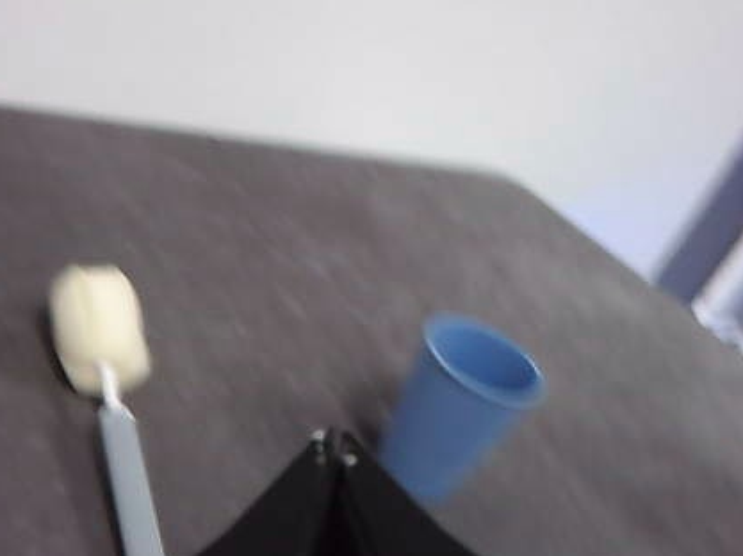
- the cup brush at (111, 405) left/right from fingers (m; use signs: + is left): +0.131
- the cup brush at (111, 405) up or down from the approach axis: down
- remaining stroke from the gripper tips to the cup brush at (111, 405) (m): 0.310
